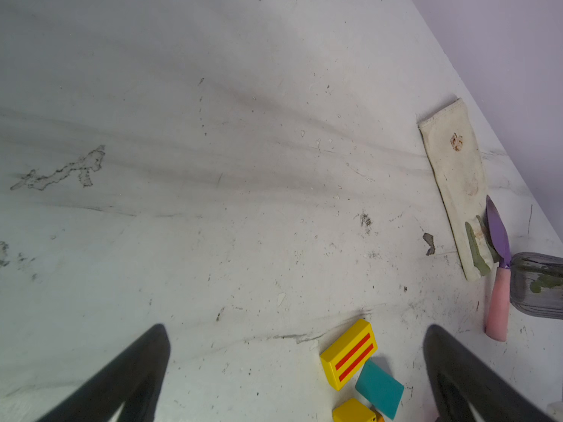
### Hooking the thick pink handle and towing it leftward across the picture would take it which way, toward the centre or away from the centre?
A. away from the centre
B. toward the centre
B

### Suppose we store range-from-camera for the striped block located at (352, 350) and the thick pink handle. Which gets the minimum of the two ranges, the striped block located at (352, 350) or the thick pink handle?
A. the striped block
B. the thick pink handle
A

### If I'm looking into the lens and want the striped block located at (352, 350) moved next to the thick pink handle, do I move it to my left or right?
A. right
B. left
B

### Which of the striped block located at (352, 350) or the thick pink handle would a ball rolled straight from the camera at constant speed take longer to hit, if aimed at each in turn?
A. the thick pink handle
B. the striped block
A

